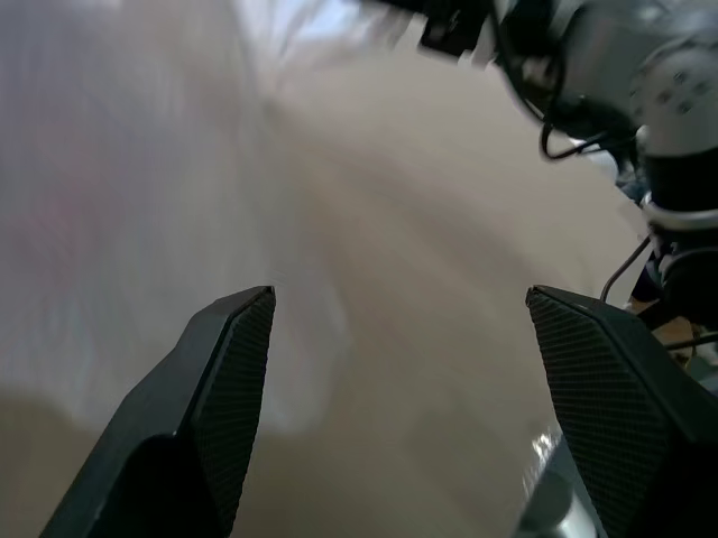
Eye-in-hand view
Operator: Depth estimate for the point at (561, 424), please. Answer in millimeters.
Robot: Roughly 85 mm from the viewpoint.
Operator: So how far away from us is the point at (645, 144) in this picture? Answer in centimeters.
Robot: About 25.5 cm.
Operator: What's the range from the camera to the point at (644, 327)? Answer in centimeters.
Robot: It's about 7.4 cm away.
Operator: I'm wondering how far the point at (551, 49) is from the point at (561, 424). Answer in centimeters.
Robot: My estimate is 23.1 cm.
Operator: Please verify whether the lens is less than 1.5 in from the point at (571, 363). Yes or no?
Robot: no
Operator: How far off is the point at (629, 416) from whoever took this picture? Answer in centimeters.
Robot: Looks like 6.4 cm.
